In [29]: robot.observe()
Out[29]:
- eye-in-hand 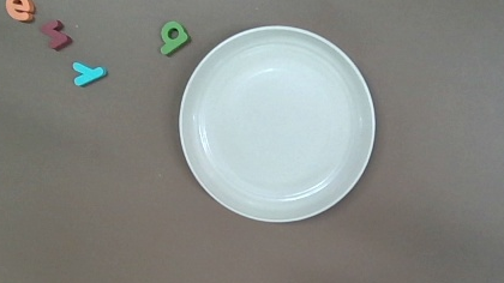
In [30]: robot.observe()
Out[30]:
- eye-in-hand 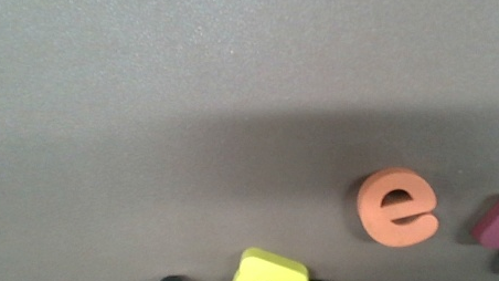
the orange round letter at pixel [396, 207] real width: 26 mm
